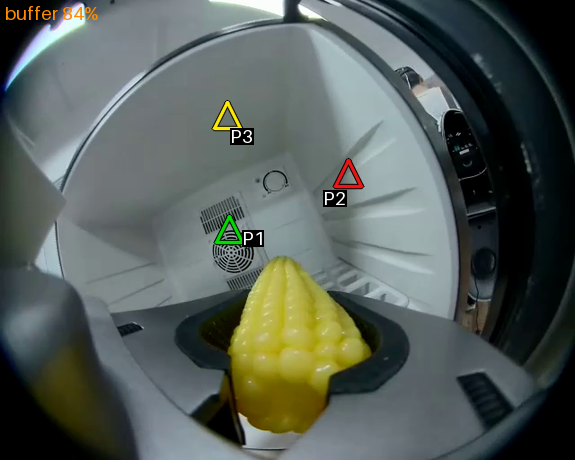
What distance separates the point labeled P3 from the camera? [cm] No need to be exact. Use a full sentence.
The camera sees the point labeled P3 at a depth of 11 centimeters.
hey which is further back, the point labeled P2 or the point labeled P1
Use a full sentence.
Of the point labeled P2 and the point labeled P1, the more remote from the camera is the point labeled P1.
